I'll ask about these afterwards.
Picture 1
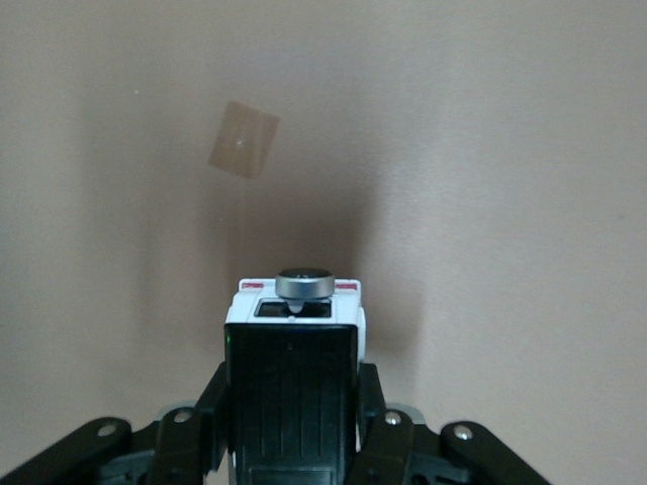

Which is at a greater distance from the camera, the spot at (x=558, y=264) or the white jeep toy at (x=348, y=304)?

spot at (x=558, y=264)

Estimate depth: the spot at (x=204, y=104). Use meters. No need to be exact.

0.17

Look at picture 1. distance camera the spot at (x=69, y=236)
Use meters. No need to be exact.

0.18

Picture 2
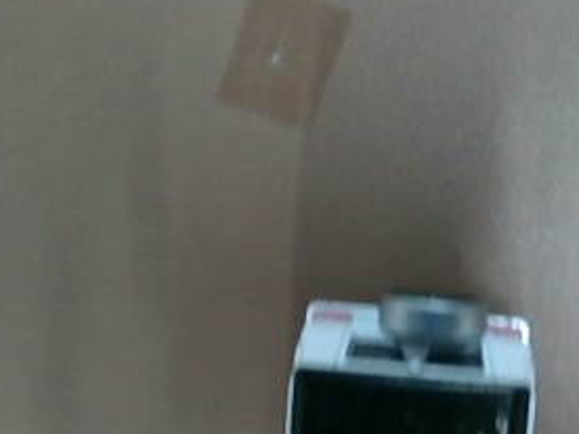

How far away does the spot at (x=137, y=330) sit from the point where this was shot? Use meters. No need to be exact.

0.20

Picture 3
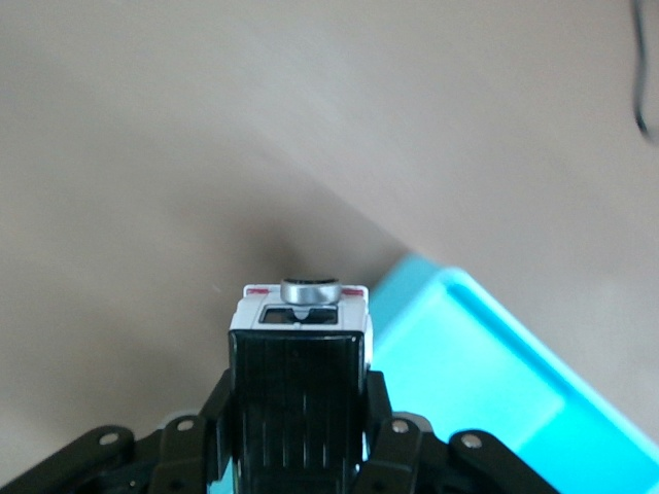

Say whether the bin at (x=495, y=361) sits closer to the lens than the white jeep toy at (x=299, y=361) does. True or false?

false

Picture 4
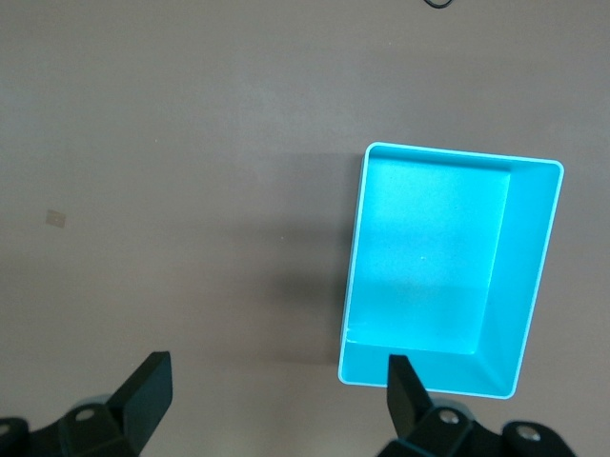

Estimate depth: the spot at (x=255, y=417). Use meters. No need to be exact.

0.62

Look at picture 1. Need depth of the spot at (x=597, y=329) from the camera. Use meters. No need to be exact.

0.18

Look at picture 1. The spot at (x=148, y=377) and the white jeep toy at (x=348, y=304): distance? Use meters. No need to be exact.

0.11

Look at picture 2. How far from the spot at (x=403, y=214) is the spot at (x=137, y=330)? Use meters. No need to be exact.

0.07

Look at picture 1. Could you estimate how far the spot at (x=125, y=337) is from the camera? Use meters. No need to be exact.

0.18

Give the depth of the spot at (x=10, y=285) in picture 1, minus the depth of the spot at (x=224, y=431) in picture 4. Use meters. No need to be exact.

-0.45

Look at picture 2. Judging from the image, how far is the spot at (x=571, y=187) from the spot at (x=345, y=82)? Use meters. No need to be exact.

0.06

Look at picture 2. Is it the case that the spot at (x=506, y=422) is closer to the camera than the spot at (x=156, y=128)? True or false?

true

